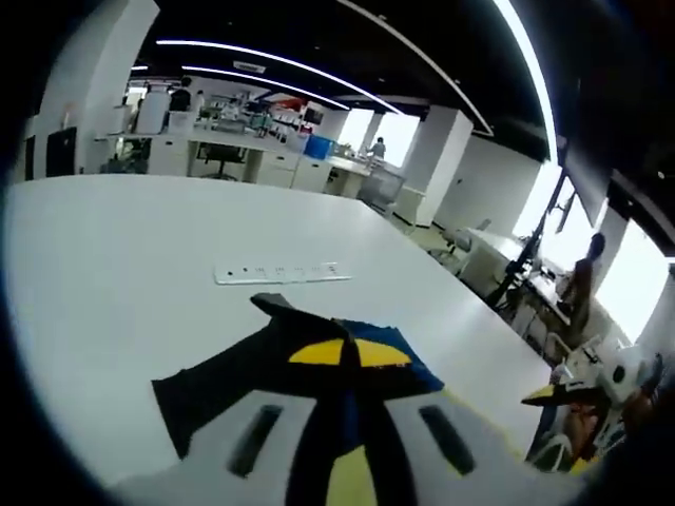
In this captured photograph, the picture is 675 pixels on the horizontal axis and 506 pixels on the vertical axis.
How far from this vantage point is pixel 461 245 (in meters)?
2.870

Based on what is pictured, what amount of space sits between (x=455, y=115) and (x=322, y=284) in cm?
467.6

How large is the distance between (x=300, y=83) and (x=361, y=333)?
24.213 feet

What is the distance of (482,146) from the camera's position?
4.232 meters

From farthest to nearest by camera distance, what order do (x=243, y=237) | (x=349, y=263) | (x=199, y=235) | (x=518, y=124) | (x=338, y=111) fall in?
(x=338, y=111) → (x=518, y=124) → (x=349, y=263) → (x=243, y=237) → (x=199, y=235)

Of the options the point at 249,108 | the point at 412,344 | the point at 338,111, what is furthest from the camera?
the point at 338,111

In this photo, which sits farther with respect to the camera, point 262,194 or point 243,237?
point 262,194

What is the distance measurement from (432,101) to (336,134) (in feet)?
10.276

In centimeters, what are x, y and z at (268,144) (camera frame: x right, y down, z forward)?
(-91.7, -121.0, 229.7)

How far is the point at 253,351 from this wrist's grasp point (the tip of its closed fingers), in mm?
201

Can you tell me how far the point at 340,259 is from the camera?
56.9 cm

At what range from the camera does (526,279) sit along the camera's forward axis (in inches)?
23.16

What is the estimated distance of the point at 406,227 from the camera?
4189 mm

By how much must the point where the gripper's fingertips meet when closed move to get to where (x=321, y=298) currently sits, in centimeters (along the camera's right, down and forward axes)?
(-4.6, 4.6, 29.0)

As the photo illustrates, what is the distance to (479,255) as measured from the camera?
2.609 metres

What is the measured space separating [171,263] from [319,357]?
15.41 inches

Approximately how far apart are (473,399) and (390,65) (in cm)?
462.3

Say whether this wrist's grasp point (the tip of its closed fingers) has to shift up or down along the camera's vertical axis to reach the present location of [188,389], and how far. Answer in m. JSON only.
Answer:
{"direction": "down", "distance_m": 0.111}

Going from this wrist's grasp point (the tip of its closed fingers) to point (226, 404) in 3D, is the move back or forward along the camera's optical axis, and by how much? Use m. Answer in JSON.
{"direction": "forward", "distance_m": 0.051}

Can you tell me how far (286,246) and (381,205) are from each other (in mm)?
2272

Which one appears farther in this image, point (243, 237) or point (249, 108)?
point (249, 108)

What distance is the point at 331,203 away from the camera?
3.193ft

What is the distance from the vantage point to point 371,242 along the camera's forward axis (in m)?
0.743

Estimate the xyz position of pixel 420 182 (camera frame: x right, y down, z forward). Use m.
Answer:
(1.488, -1.324, 4.209)

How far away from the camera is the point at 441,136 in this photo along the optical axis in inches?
149.54

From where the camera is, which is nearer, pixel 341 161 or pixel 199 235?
pixel 199 235

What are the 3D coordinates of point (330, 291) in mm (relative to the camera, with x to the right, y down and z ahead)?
(-33, 87, 444)
